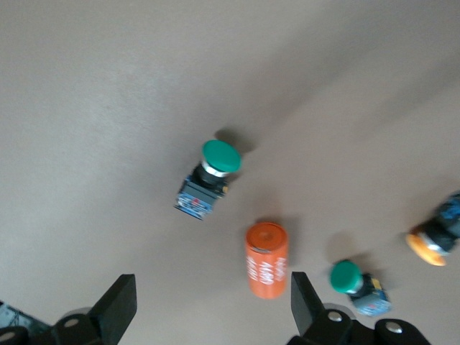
If a scanner read this picture from top to bottom, which of the green button at (223,157) or the orange cylinder at (266,238) would get scanned first? -> The green button.
With image rows numbered from the top starting at zero, is the row number of the orange cylinder at (266,238) smaller than that of the green button at (223,157)? -> No.
